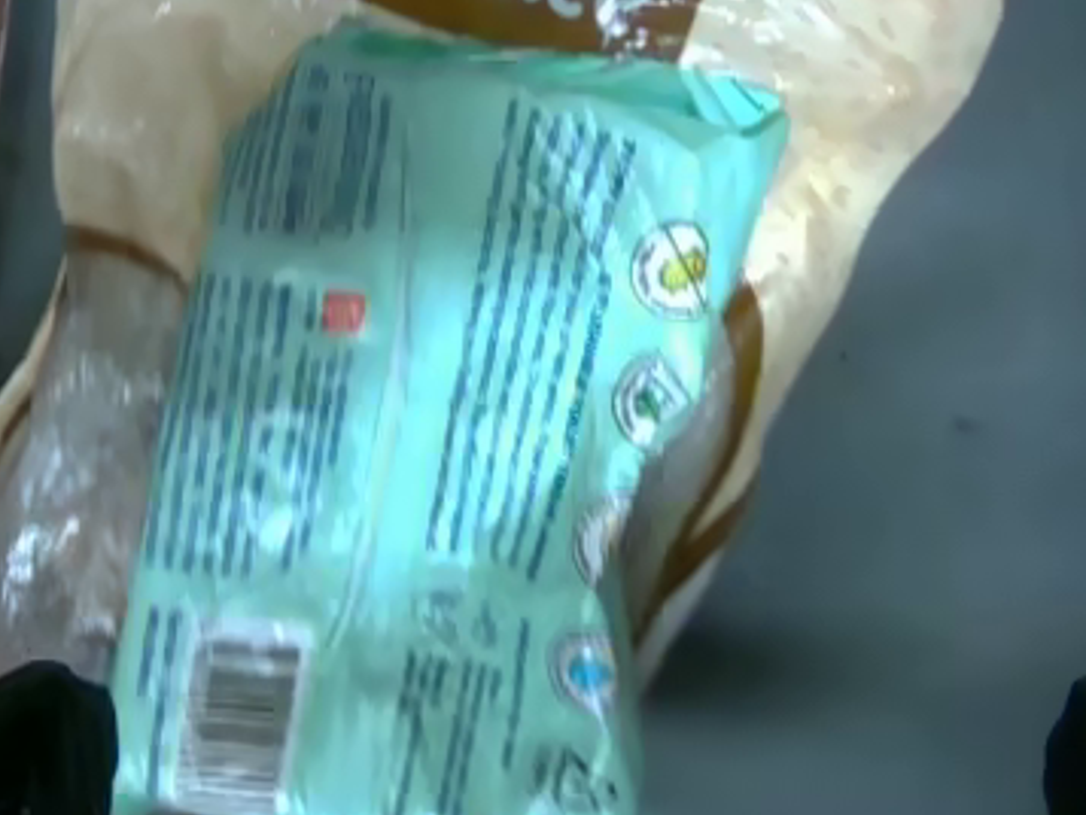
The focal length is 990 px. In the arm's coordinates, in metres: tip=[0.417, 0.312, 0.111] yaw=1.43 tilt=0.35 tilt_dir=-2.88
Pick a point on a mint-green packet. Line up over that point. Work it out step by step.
Mint-green packet: at (445, 430)
Where the gripper would land: (600, 593)
Error right in the picture ≈ -0.022 m
Error up in the picture ≈ 0.021 m
Picture right, in the arm's axes = (cos(yaw), sin(yaw)) = (cos(1.43), sin(1.43)) = (0.140, 0.990)
Picture up, in the arm's axes = (-sin(yaw), cos(yaw)) = (-0.990, 0.140)
Move = error right × picture right + error up × picture up = -0.022 × (0.140, 0.990) + 0.021 × (-0.990, 0.140) = (-0.024, -0.019) m
New position = tip + move = (0.417, 0.312) + (-0.024, -0.019) = (0.393, 0.293) m
Length of the move = √((-0.024)² + (-0.019)²) = 0.031 m
Lined up to begin with (within 0.02 m)? 0.031 ≥ 0.02, so no
